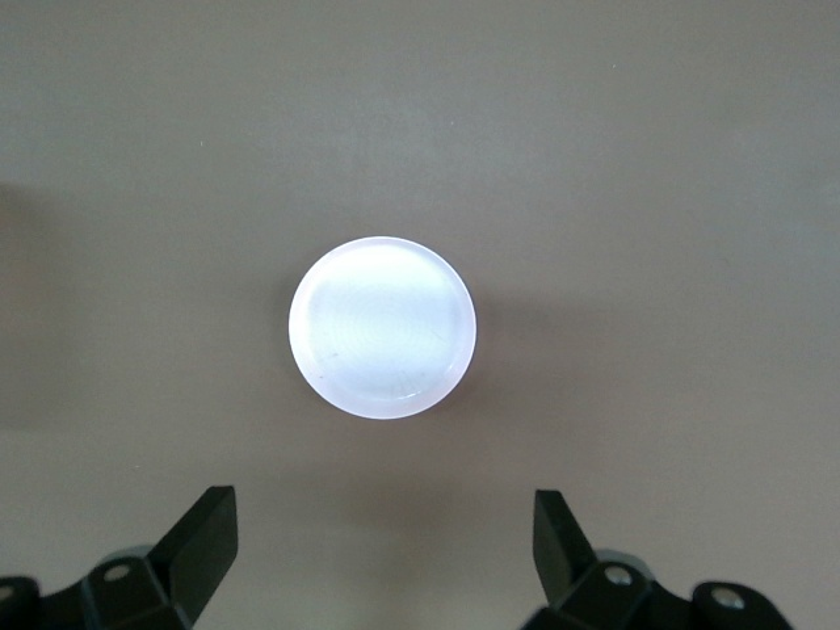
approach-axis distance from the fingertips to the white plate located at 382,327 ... 35.7 centimeters.
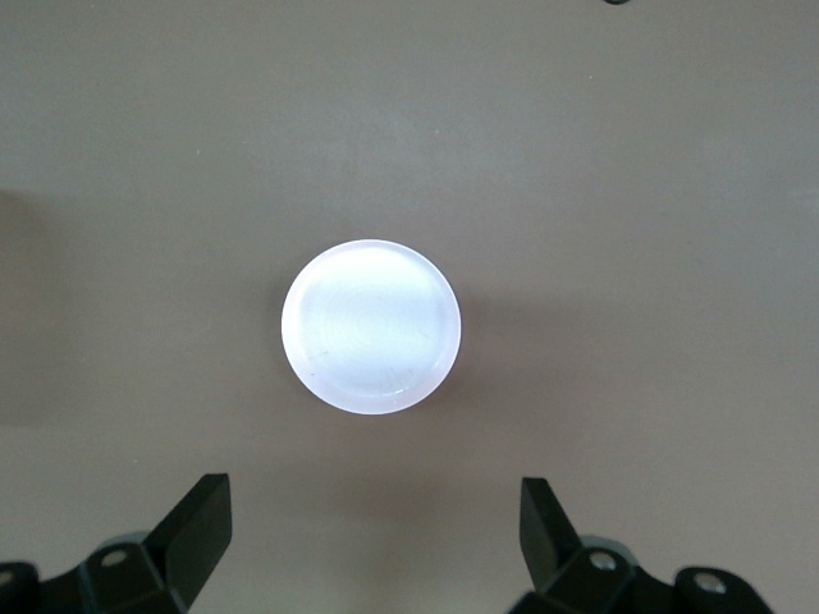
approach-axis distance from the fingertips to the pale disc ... 36.5 centimeters.
